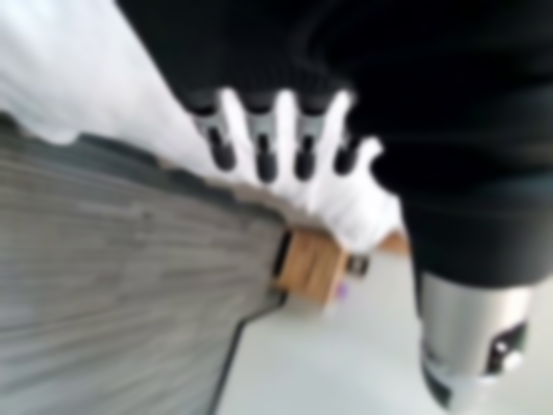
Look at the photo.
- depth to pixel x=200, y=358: 108 cm
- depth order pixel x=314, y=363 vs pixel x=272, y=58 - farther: pixel x=314, y=363
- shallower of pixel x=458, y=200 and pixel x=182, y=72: pixel x=458, y=200
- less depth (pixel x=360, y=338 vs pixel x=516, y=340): pixel x=516, y=340
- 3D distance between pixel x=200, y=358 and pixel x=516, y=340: 119 cm
